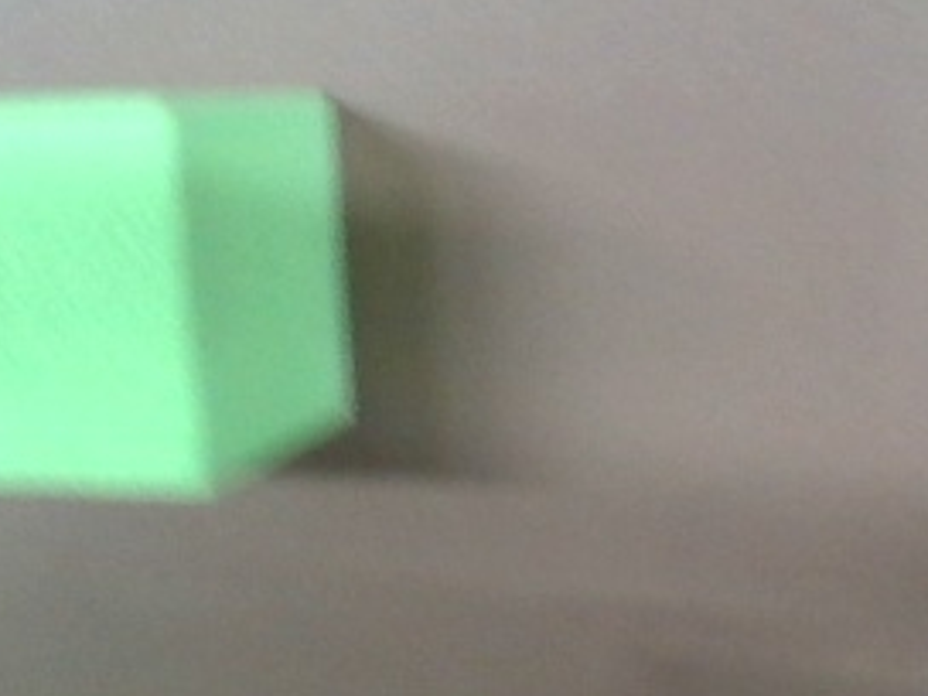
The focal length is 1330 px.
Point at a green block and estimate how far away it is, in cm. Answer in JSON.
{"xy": [80, 284], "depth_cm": 19.4}
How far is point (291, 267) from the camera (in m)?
0.228
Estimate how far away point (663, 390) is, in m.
0.244
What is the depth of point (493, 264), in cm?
24.4
